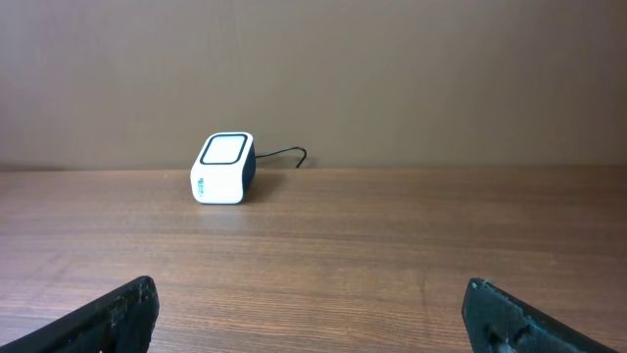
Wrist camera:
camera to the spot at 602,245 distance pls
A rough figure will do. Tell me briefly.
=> 37 centimeters, roughly.
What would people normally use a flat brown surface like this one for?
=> Working at or putting things on
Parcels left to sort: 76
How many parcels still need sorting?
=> 76 parcels
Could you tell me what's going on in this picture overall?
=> A white, box-shaped device with a dark-rimmed panel on top sits near the back of a brown wood-grain surface, with a thin dark cable behind it. A plain greyish wall or panel stands behind it. Two dark gripper fingers reach in from the lower corners, and the rest of the surface is empty.
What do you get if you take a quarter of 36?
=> 9
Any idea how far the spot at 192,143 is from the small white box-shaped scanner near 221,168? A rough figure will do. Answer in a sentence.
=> I'd say 19 centimeters.
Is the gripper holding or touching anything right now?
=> No, its fingers are open with nothing between them.
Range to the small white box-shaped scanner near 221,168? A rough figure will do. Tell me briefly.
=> Close to 51 centimeters.
